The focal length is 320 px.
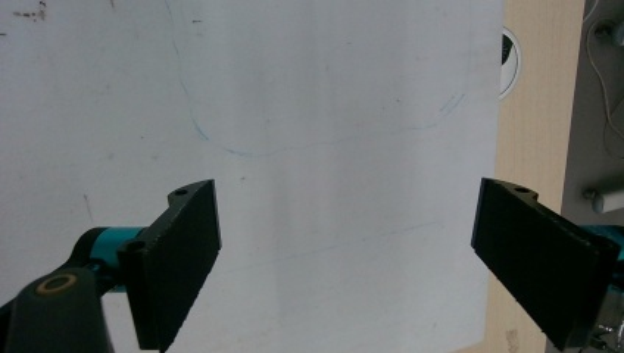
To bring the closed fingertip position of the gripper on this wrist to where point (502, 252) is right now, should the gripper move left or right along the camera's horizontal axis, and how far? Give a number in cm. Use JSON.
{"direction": "right", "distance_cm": 4.6}

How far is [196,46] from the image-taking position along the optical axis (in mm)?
170

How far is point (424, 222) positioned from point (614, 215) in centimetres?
193.9

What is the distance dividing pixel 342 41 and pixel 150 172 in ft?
0.440

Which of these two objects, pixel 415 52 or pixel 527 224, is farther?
pixel 415 52

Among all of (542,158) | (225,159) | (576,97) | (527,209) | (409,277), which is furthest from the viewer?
(576,97)

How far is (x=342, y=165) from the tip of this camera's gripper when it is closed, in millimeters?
98

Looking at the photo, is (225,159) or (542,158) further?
(542,158)

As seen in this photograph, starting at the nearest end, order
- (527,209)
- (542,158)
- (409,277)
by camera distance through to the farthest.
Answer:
(527,209), (409,277), (542,158)

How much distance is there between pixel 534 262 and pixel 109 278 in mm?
100

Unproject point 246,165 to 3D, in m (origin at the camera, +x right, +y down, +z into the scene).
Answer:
(-0.039, -0.006, 0.193)

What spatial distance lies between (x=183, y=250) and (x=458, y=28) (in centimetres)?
21.3

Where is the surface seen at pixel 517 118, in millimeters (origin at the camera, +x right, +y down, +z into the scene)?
(172, -48, 266)

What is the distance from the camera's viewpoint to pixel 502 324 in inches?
12.79

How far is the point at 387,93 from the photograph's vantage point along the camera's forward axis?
0.205 m

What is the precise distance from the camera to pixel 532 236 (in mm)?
79

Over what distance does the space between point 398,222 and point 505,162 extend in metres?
0.122

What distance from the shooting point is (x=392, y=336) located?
0.846 ft

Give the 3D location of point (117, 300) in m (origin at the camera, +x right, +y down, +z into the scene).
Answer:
(-0.120, 0.077, 0.196)

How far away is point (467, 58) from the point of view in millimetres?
213

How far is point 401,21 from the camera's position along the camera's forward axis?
0.195 m

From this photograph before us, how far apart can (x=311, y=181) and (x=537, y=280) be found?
5.58 inches

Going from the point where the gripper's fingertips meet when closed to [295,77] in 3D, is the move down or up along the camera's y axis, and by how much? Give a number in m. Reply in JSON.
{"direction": "up", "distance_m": 0.065}

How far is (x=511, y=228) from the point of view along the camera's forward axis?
87 mm

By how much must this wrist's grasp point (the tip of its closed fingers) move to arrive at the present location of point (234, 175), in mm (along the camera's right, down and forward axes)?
(-55, -7, 81)

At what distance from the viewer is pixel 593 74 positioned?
1322mm

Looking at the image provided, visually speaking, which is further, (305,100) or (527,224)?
(305,100)
